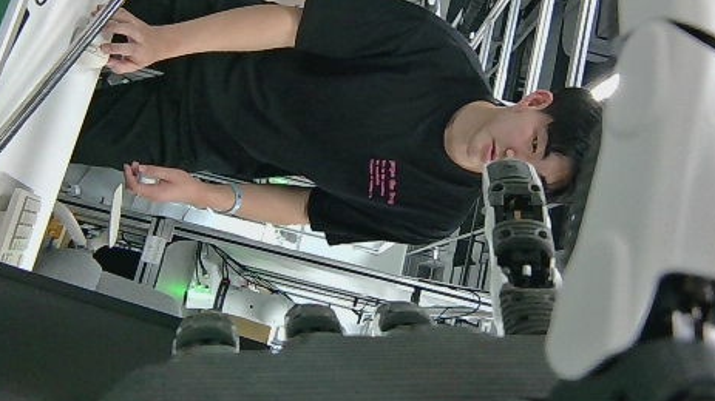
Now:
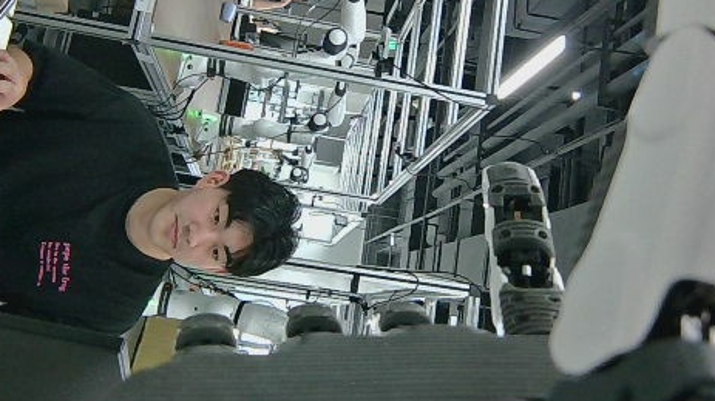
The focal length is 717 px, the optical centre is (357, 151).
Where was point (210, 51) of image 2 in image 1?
hidden
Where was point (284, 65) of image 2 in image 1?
hidden
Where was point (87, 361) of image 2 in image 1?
hidden
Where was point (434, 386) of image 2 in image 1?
on the gripper
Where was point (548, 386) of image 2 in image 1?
on the gripper
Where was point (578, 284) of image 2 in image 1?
on the gripper
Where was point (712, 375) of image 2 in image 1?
on the gripper
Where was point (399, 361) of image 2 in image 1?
on the gripper
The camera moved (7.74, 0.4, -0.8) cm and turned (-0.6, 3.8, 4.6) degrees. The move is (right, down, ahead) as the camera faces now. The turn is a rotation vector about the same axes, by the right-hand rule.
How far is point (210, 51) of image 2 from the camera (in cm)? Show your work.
Match in image 1: hidden, so can't triangulate
Estimated depth ≈ 238.1 cm
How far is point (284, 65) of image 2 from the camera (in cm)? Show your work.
Match in image 1: hidden, so can't triangulate
Estimated depth ≈ 237.7 cm
